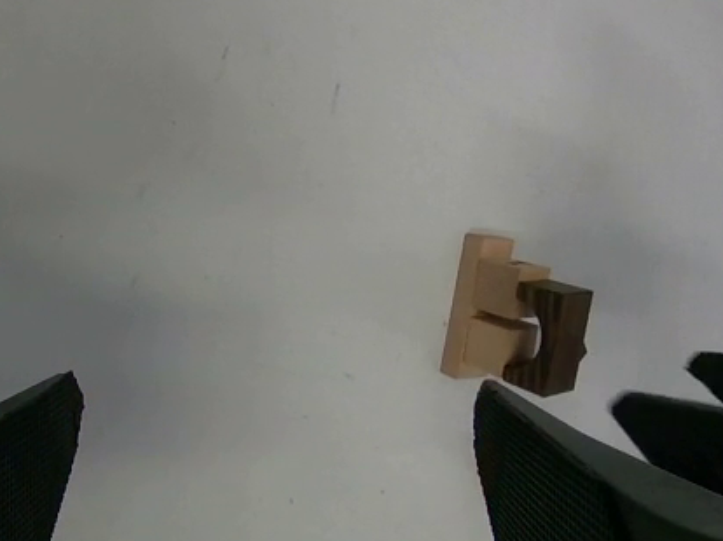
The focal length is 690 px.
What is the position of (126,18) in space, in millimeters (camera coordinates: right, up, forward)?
(-94, 101, 270)

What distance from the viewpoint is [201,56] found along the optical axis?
294 millimetres

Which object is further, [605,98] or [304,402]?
[605,98]

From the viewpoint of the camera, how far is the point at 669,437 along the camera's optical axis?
0.955ft

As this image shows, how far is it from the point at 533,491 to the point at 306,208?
25.1cm

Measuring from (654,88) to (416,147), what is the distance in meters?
0.24

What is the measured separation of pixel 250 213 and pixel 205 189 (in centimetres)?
2.7

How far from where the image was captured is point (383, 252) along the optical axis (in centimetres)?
38.6

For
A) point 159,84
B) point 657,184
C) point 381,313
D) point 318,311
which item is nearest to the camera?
point 159,84

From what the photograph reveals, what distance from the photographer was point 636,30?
49.6cm

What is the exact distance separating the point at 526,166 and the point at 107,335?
0.935 ft

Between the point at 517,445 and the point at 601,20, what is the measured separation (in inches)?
16.56

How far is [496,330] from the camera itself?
16.05 inches

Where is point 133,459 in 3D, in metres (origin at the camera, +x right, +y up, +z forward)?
(-0.108, -0.089, 0.310)

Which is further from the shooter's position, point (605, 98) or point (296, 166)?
point (605, 98)

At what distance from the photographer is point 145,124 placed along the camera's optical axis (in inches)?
11.17

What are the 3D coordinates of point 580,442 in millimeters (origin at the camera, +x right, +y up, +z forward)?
(34, -27, 108)

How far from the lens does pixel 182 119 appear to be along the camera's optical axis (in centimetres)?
29.4

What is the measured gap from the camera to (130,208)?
286 millimetres

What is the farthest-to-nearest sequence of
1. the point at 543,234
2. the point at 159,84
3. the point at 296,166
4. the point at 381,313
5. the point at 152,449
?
the point at 543,234 → the point at 381,313 → the point at 296,166 → the point at 152,449 → the point at 159,84

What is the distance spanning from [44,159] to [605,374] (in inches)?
18.37

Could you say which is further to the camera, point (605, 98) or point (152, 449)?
point (605, 98)

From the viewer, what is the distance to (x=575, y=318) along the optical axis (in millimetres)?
386
